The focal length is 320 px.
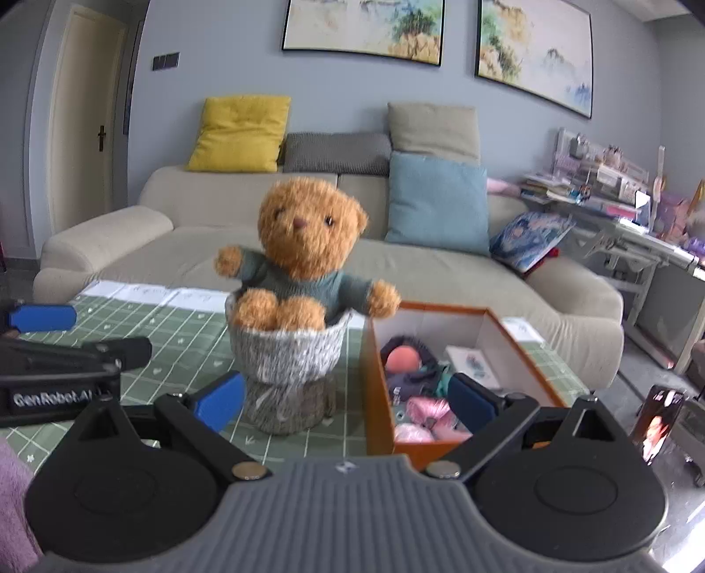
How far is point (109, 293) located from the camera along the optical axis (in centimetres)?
66.1

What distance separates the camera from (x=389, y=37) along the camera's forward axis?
120.6 cm

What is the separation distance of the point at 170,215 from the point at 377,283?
1330mm

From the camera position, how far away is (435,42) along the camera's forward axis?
3.971 ft

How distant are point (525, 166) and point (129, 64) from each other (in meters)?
3.26

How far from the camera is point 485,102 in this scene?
4.427ft

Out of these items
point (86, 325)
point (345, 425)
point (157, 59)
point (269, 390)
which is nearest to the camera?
point (269, 390)

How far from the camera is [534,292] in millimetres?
975

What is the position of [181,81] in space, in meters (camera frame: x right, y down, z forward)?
(-0.862, -1.124, 1.290)

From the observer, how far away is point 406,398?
409 millimetres

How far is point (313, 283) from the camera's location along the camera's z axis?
35.3 centimetres

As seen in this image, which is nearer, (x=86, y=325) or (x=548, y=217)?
(x=86, y=325)

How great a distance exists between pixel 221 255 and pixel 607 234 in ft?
4.64

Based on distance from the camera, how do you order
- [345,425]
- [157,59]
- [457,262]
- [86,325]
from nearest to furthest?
1. [345,425]
2. [86,325]
3. [457,262]
4. [157,59]

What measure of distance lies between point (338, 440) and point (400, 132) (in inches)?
53.71

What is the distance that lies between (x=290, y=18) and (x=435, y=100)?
0.83 meters

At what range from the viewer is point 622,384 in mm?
1125

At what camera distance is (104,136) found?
83.99 inches

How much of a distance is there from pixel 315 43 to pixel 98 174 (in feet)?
7.78

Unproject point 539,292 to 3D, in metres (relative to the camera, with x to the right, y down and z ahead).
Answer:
(0.668, -0.016, 1.011)

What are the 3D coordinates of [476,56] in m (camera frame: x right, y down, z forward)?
(0.652, -1.208, 1.239)

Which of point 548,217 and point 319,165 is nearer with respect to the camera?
point 548,217

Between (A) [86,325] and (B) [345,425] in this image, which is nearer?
(B) [345,425]
